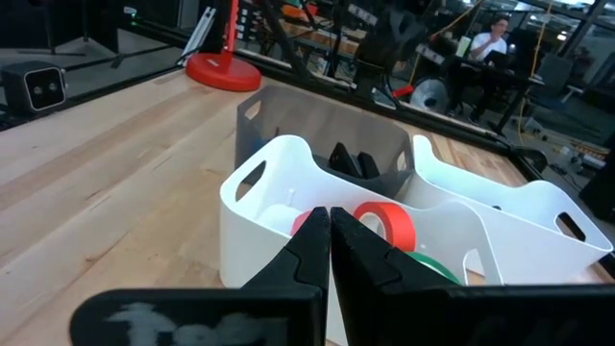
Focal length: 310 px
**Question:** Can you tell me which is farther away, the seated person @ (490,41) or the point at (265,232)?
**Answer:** The seated person @ (490,41) is the farther one.

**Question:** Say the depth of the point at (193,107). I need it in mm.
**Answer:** Looks like 487 mm.

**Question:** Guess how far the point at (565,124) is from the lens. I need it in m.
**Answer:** I'd estimate 3.815 m.

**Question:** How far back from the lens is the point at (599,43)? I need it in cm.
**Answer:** Close to 343.6 cm.

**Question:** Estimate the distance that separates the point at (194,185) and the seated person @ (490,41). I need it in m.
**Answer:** Looks like 3.863 m.

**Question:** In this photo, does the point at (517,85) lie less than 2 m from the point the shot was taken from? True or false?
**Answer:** False.

